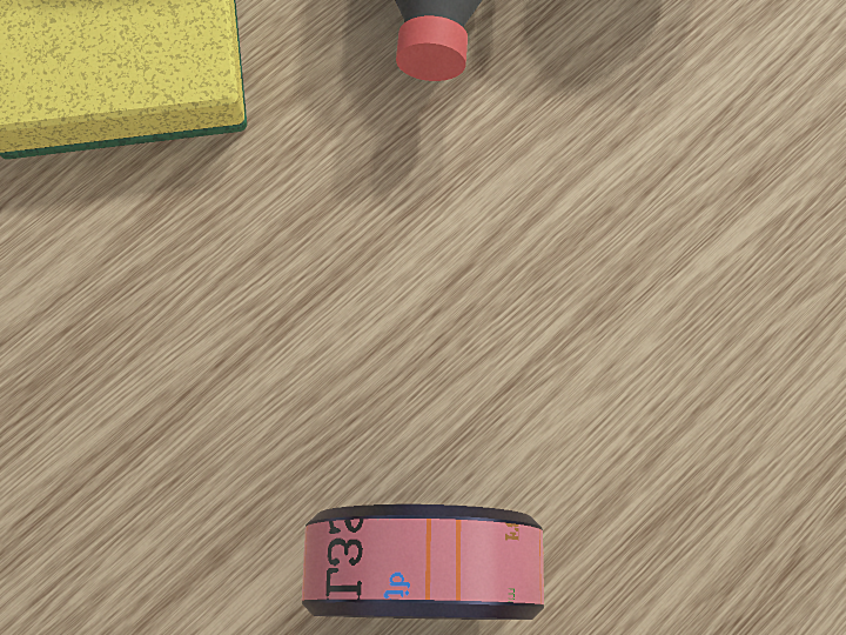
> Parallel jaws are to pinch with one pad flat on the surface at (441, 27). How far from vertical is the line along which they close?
14°
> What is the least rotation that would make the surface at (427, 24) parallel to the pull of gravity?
80°
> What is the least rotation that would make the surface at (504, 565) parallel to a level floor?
39°
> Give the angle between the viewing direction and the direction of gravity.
17°
